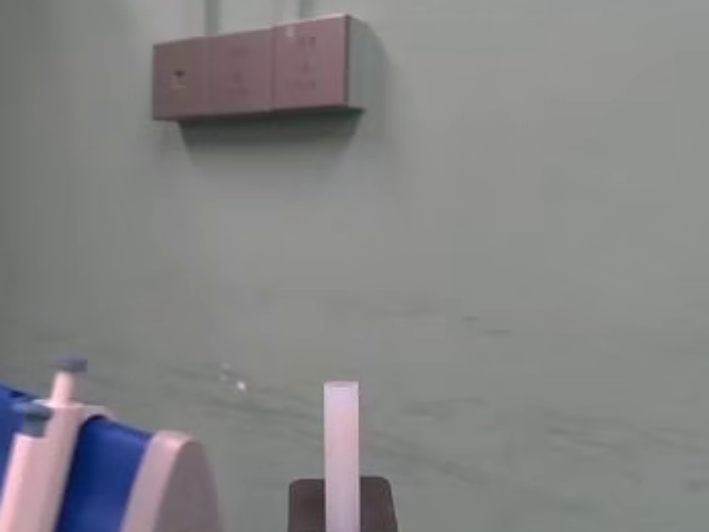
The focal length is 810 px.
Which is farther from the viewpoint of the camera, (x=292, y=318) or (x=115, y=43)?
(x=115, y=43)

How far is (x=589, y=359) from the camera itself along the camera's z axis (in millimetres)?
663

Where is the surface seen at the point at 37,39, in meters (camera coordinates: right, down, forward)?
(-0.428, -0.306, 1.037)

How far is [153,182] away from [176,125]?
0.243ft

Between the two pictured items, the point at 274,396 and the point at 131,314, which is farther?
the point at 131,314

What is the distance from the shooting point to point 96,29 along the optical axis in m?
0.97

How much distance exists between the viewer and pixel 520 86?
26.88 inches

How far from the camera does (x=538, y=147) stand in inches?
26.65

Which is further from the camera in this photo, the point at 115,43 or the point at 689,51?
the point at 115,43

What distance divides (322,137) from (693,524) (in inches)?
18.00

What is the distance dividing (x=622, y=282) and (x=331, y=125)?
0.31 meters

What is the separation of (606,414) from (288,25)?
450 millimetres

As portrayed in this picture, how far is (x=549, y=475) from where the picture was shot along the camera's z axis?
686mm

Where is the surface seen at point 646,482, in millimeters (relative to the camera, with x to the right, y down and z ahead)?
(223, 165, 645)

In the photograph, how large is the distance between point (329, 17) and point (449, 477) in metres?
0.43

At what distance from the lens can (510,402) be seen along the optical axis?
27.59 inches

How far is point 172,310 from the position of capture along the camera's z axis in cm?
91.6

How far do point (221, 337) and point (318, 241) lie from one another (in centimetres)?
16.8

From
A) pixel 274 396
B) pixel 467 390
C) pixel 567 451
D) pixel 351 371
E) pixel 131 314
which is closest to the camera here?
pixel 567 451

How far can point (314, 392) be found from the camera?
811 mm

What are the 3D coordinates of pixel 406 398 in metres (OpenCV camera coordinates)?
(0.047, 0.121, 0.755)

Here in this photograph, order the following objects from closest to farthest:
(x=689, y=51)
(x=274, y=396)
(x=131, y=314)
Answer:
(x=689, y=51) < (x=274, y=396) < (x=131, y=314)

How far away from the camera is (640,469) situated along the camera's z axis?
2.120ft
